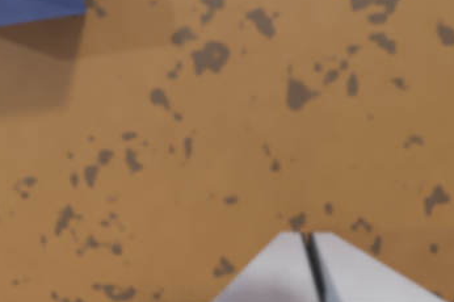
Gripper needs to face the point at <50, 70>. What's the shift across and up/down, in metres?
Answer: Left: 0.076 m, then up: 0.049 m.
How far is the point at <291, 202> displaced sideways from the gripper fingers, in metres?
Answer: Left: 0.004 m.
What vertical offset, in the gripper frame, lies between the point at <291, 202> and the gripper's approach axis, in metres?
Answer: Up: 0.008 m.
